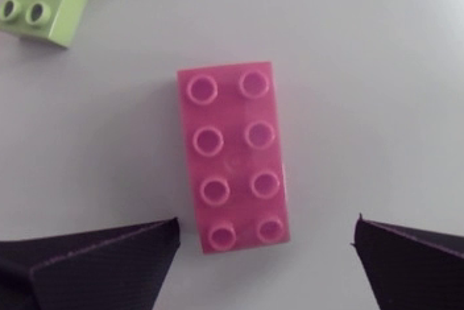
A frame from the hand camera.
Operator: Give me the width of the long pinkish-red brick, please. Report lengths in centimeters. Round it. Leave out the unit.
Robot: 3
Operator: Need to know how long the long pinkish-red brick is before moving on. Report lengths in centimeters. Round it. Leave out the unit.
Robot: 6
